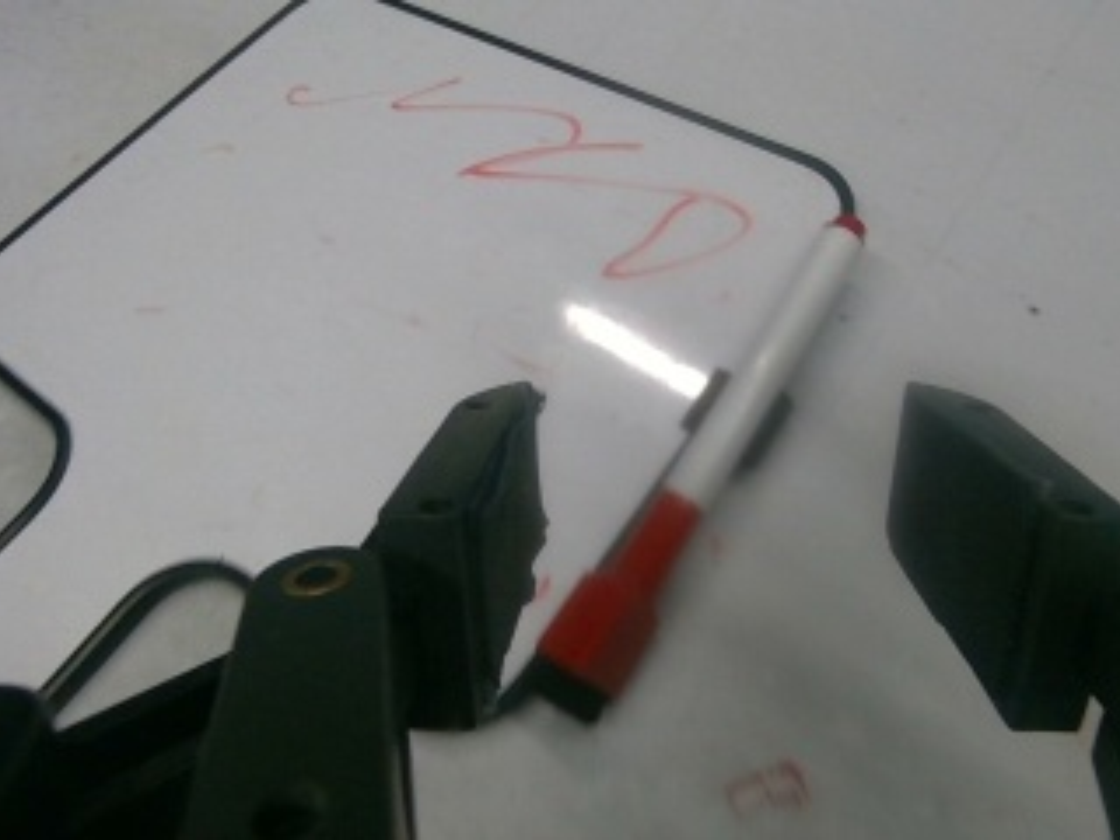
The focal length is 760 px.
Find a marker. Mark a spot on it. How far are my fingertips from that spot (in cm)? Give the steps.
Where the fingertips would meet: pixel (717, 464), depth ≈ 11.2 cm
Marker: pixel (600, 635), depth ≈ 14.0 cm
Ahead = object depth − fingertip depth = 14.0 − 11.2 = 2.8 cm
Right of the fingertips ≈ -1.9 cm
Down from the fingertips ≈ 3.3 cm
Distance = √(ahead² + right² + down²) = √(2.8² + (-1.9)² + 3.3²) = 4.7 cm
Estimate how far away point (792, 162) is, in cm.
20.4
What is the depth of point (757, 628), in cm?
15.0
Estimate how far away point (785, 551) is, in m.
0.16
